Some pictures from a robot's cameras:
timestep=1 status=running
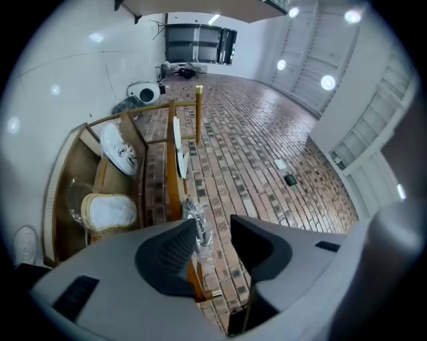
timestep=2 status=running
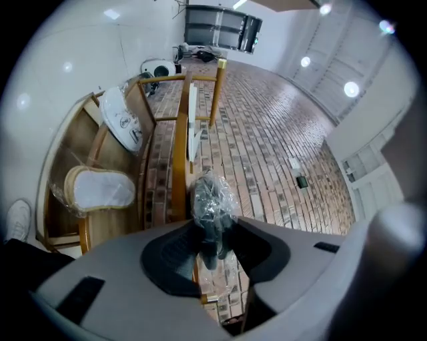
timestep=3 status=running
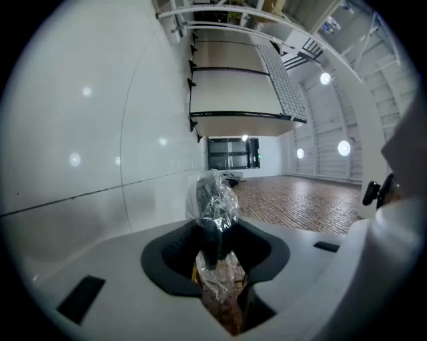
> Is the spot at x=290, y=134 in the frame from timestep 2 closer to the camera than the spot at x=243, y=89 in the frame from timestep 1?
Yes
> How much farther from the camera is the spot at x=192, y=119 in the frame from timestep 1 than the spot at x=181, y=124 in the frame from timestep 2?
80.4 cm
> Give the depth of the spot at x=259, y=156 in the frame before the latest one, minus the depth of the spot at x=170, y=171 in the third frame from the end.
42.7 cm
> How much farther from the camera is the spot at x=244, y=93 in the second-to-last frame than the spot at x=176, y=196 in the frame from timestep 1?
96.3 cm
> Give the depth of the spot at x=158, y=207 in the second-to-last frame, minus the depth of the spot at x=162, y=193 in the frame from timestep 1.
-10.2 cm
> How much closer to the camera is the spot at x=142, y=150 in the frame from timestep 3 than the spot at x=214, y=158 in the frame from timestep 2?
23.3 cm
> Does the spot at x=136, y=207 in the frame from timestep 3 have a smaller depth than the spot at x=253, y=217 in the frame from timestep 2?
Yes
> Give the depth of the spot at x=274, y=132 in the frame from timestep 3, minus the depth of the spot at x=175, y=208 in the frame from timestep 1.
157.2 cm
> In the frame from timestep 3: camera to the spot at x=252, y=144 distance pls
~595.1 cm
